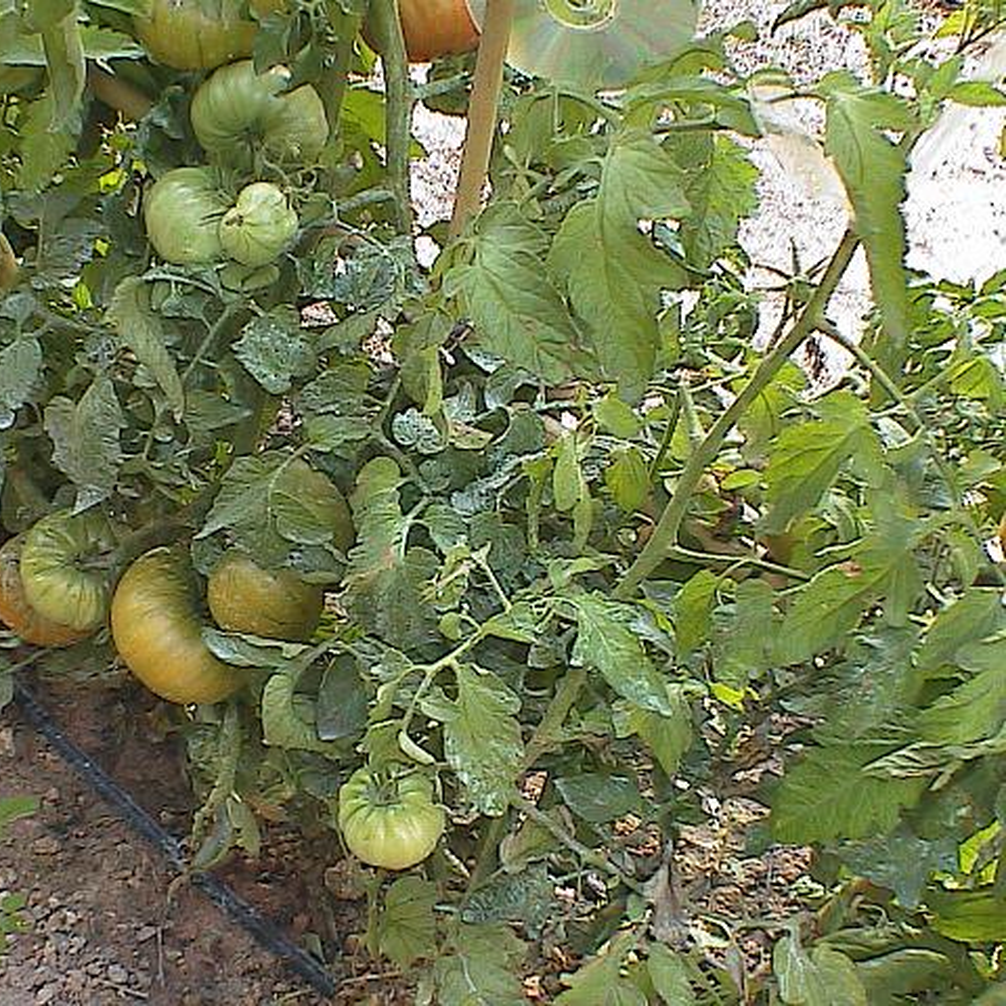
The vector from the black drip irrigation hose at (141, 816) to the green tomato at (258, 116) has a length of 63.1 centimeters.
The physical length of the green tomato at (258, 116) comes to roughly 8.5 centimeters.
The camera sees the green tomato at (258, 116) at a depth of 134.2 centimeters.
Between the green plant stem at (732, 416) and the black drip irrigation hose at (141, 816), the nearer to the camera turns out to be the green plant stem.
